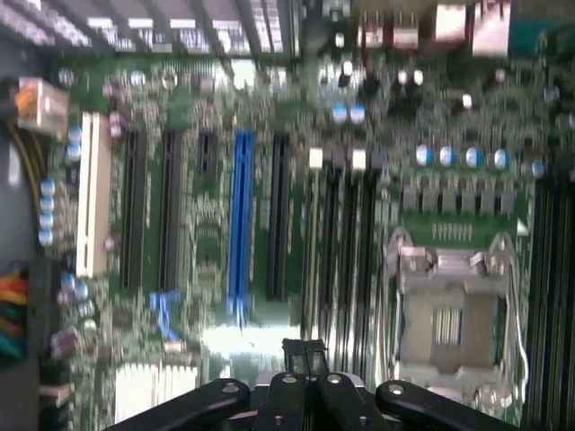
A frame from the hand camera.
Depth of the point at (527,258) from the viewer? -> 19.3 centimeters
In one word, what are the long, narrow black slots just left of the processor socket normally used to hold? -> Memory
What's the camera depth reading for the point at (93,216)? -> 18.8 centimeters
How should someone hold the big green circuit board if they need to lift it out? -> Hold it by its edges and ground yourself first to avoid static damage.
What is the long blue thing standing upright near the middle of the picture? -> A blue expansion slot
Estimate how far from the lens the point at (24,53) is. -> 19.2 centimeters
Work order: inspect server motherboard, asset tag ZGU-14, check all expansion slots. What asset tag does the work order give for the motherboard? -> ZGU-14
